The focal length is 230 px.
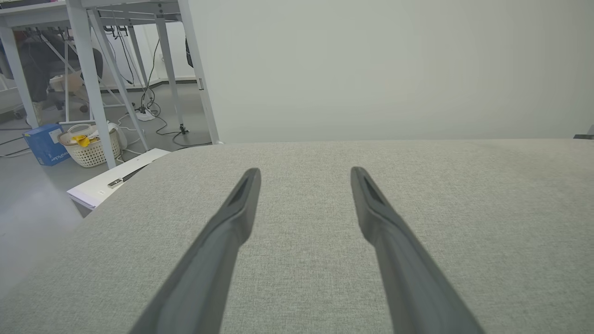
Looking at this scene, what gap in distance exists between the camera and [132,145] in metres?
1.222

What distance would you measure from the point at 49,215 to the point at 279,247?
105.4 centimetres

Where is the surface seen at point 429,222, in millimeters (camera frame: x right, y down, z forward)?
(149, 71, 249)

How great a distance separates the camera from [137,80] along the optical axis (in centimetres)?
210.0

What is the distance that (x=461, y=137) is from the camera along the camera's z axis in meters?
0.628

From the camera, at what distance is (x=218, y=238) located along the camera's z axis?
7.2cm

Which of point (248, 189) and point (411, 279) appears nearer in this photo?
point (411, 279)

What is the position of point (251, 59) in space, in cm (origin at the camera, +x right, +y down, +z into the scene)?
(-11.6, -26.5, 59.3)

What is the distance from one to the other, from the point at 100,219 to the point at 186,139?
107.5 cm

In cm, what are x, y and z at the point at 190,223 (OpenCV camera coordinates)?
(-12.6, 7.7, 27.1)

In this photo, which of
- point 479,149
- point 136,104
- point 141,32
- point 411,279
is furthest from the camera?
point 141,32

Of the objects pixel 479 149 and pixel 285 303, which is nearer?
pixel 285 303

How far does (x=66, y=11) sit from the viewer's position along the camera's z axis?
765mm

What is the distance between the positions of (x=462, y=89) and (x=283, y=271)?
0.634m

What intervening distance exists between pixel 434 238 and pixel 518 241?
8.5 centimetres

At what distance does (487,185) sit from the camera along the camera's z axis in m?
0.299

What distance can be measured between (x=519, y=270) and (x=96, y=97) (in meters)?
1.171

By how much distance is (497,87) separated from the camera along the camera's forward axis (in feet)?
1.816

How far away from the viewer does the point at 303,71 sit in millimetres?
595

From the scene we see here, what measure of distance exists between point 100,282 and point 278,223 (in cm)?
18.4

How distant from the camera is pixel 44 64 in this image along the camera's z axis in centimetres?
148.5

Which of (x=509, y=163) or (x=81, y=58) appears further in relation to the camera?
(x=81, y=58)

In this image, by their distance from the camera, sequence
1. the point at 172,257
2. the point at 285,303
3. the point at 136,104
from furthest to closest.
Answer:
the point at 136,104
the point at 172,257
the point at 285,303
